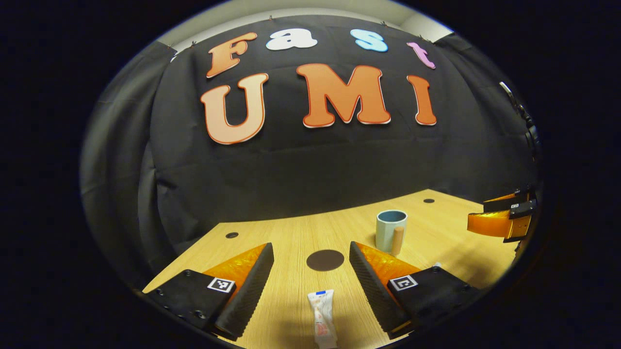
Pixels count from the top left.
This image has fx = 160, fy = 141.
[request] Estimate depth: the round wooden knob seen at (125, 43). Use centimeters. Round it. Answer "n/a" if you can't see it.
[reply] n/a
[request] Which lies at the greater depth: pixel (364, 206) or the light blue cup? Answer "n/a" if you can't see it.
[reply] Pixel (364, 206).
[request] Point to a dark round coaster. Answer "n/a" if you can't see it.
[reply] (324, 259)
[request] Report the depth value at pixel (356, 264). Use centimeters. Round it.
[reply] ~11 cm.
